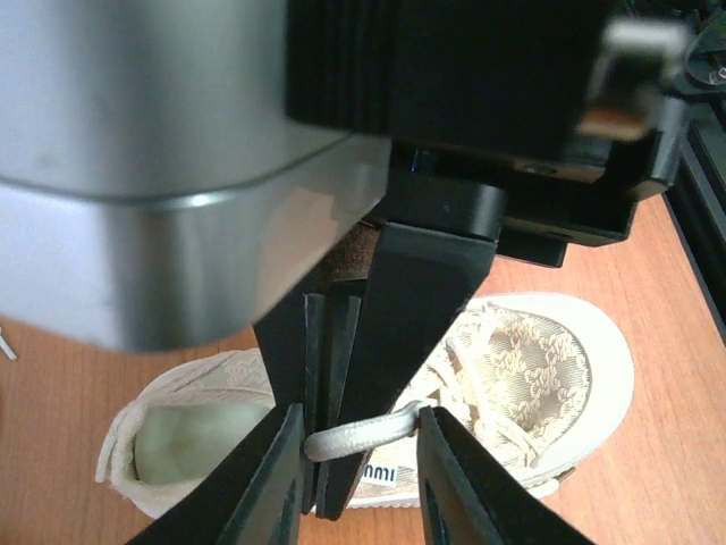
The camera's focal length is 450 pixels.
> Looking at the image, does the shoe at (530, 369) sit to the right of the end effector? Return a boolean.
True
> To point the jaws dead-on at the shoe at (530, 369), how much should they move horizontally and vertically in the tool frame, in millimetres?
The gripper should go 83 mm to the right and 62 mm down.
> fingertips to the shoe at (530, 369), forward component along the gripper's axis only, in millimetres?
Still 106 mm.
